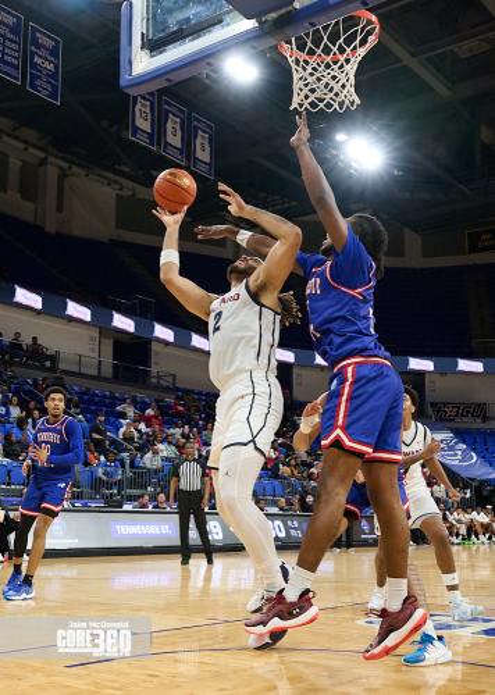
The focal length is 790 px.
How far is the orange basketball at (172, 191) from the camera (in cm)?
530.1
